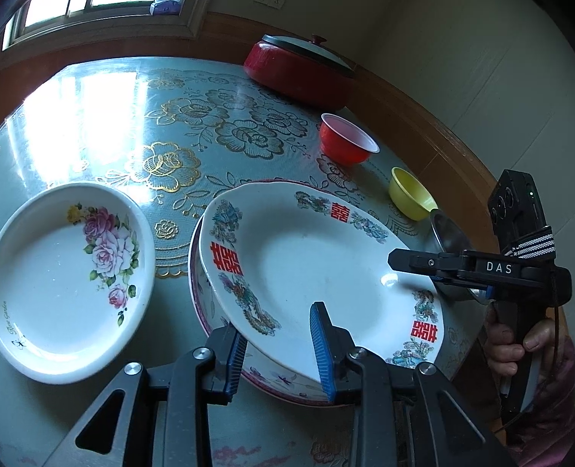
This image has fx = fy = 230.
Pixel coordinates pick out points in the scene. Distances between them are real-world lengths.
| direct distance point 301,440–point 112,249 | 0.196 m |
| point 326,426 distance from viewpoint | 0.130 m |
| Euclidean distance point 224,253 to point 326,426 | 0.150 m |
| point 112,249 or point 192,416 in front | point 192,416 |
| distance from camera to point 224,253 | 0.141 m |
